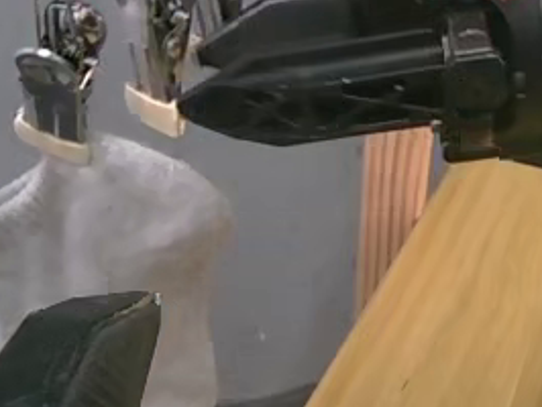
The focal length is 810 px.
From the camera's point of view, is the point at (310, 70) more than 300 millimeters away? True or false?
False

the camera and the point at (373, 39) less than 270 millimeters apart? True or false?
True

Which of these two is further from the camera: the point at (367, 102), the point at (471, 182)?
The point at (471, 182)

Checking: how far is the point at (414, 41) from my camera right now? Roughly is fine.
204 millimeters

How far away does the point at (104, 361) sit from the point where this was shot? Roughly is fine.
82 millimeters

